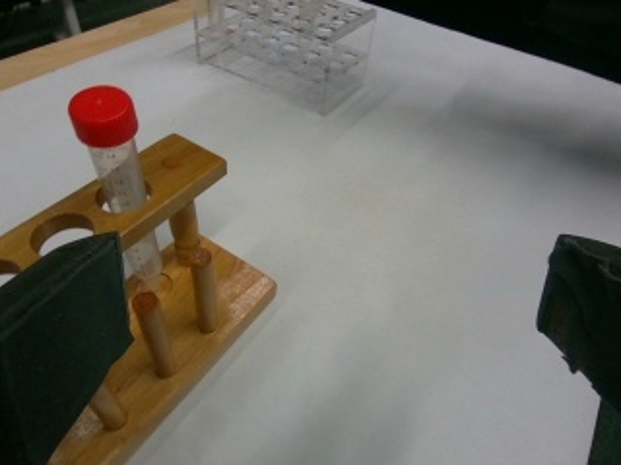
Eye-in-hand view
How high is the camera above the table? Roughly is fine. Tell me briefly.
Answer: The camera is at 210 mm.
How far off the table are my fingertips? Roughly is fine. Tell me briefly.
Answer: I'd estimate 122 mm.
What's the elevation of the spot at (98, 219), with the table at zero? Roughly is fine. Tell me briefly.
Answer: Its height is 86 mm.
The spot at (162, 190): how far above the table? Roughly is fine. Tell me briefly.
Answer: Its height is 85 mm.
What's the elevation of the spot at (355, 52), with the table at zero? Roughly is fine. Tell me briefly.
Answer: It's 37 mm up.
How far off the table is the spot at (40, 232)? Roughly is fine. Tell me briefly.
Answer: Its height is 83 mm.
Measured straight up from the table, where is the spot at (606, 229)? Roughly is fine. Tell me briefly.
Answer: It's 0 mm up.
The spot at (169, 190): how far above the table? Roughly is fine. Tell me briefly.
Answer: It's 85 mm up.
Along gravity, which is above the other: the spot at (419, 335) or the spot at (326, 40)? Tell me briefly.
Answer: It's the spot at (326, 40).
